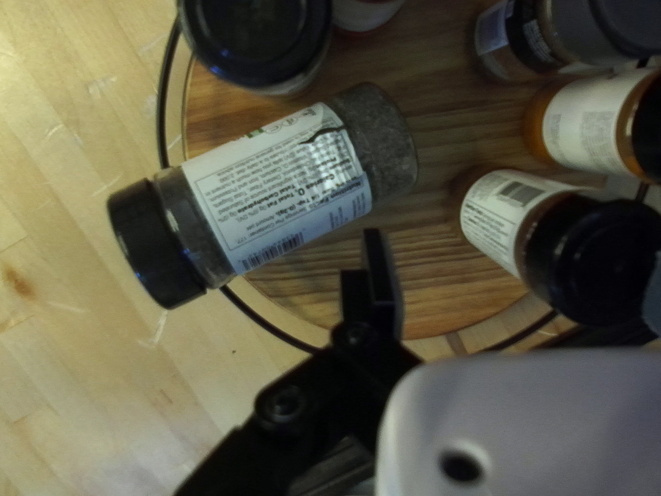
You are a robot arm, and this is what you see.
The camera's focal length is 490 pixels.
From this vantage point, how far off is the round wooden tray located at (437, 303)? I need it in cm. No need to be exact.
28 centimetres
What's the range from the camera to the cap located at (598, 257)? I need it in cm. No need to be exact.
17 centimetres
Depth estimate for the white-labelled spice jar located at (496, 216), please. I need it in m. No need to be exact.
0.21 metres
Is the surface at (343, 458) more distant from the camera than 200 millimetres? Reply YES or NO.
YES
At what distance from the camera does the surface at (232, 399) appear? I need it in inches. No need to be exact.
13 inches
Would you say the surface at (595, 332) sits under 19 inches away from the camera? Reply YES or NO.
YES
